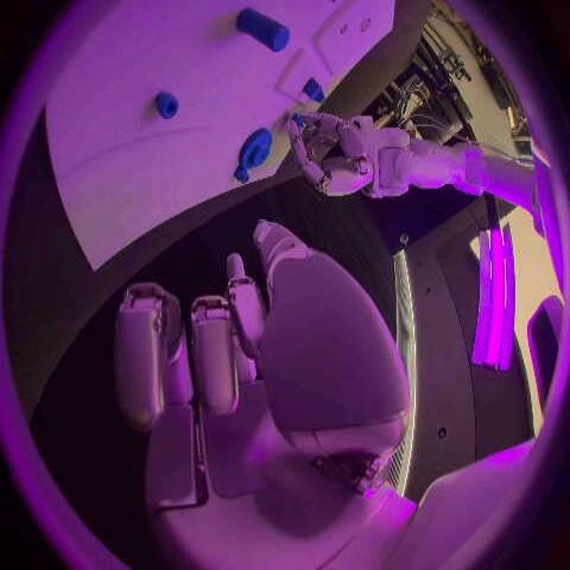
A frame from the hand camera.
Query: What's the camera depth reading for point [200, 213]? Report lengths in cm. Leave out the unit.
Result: 26.0
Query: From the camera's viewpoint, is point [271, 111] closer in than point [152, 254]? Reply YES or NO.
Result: YES.
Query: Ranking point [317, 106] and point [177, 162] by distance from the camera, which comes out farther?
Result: point [317, 106]
